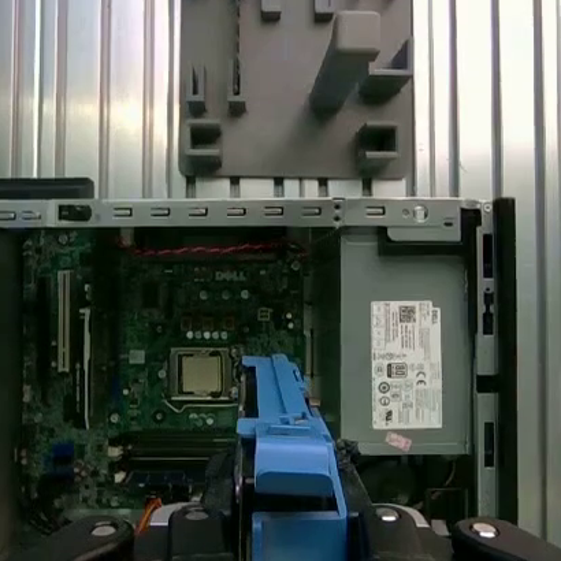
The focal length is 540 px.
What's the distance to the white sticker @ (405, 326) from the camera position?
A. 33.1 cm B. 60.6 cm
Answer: A
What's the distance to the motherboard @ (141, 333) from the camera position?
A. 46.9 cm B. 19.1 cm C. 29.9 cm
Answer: A
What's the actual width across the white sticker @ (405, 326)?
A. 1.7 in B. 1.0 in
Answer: A
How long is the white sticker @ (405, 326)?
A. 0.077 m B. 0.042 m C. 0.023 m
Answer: A
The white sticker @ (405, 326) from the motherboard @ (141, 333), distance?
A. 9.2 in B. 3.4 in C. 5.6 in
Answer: A
